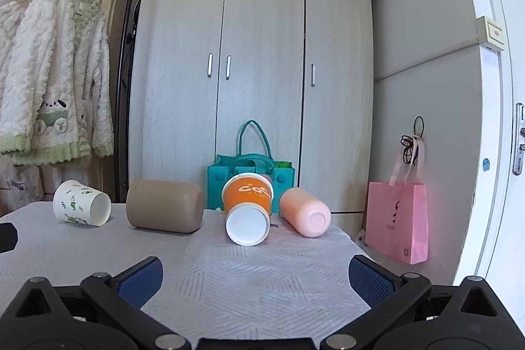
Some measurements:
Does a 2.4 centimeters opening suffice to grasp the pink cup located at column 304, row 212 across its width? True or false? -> False.
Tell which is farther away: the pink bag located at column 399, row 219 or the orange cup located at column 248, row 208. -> The pink bag.
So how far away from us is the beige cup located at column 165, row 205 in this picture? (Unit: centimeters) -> 39.2 centimeters.
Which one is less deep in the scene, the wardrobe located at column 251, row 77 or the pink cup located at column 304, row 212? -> The pink cup.
